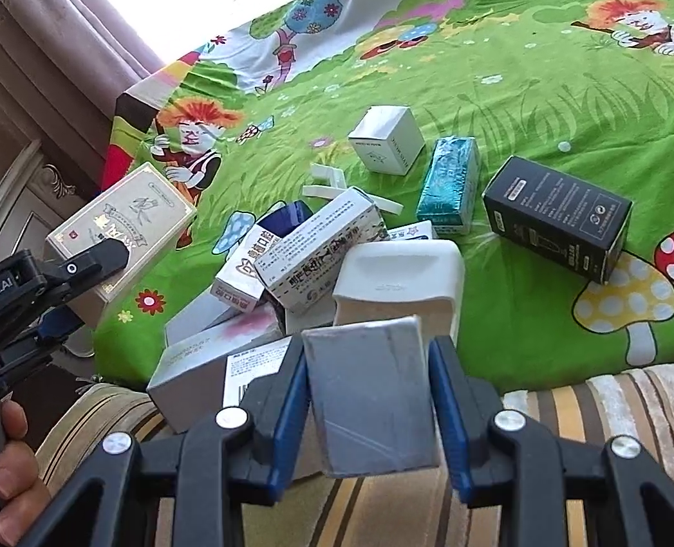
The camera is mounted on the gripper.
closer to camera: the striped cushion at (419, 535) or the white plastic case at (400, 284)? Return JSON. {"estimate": "striped cushion"}
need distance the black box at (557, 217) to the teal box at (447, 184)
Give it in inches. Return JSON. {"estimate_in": 3.3}
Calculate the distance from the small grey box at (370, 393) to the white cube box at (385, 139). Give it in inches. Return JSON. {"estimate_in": 8.8}
